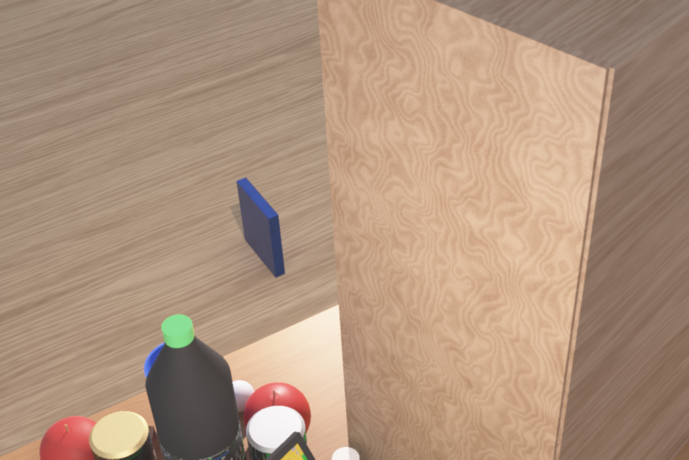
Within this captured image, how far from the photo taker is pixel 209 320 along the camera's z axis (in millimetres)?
2788

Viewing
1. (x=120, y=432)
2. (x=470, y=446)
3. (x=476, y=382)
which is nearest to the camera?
(x=476, y=382)

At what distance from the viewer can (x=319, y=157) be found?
3.315 m

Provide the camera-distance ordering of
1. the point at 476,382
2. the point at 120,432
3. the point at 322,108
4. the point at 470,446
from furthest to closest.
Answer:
1. the point at 322,108
2. the point at 120,432
3. the point at 470,446
4. the point at 476,382

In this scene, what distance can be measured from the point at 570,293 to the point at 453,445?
29.8cm

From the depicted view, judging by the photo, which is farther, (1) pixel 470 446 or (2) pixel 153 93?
(2) pixel 153 93

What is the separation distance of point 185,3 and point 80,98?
714 millimetres

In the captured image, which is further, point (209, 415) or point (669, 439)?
point (669, 439)

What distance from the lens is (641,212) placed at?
80.9 centimetres

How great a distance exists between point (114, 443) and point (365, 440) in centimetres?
27.8

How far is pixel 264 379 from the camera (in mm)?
1372

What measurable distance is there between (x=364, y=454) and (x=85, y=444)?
1.074 feet

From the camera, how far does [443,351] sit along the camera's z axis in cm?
96.0

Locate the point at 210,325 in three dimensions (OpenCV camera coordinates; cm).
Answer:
(-35.6, 25.3, 277.6)

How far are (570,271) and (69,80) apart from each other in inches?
126.62

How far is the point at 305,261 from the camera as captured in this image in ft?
9.668

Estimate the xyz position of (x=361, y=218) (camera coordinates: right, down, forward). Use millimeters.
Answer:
(15, -10, 945)

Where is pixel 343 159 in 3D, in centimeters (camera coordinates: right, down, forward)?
(-0.1, -6.2, 91.7)

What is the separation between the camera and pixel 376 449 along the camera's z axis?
3.796 ft

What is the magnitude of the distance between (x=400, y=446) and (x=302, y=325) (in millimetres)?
366

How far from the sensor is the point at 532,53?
0.698m

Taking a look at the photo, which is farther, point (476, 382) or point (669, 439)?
point (669, 439)

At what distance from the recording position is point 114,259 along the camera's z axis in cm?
299.4
